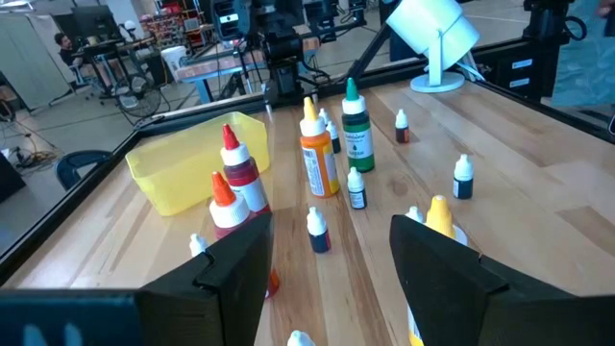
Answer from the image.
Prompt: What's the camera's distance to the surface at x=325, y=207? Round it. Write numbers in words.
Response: thirty-seven centimetres

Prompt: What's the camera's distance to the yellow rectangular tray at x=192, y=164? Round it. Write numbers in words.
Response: forty-one centimetres

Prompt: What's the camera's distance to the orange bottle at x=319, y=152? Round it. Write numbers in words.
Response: thirty-five centimetres

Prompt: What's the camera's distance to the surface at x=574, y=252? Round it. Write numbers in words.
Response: twenty-five centimetres

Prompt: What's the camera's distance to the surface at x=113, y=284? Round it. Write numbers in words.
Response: thirty-two centimetres

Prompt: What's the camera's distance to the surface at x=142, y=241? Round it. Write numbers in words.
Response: thirty-eight centimetres

